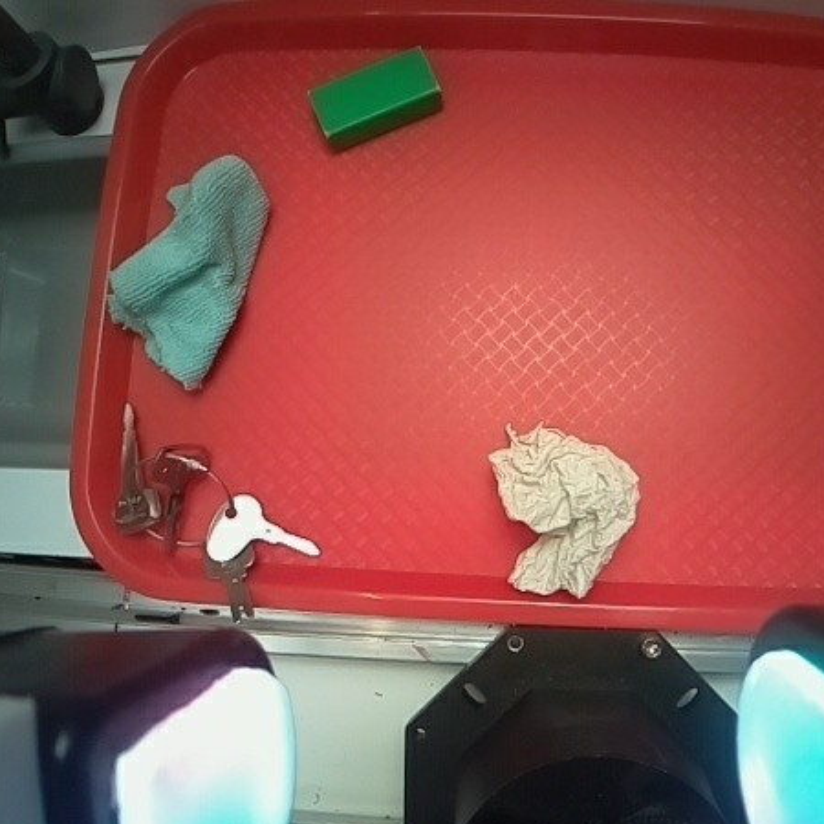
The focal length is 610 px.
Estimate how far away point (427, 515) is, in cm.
29.0
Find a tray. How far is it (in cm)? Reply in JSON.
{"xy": [758, 275], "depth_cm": 29.8}
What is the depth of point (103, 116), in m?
0.320
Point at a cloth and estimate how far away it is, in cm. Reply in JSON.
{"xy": [196, 266], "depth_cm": 27.1}
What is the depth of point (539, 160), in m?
0.304
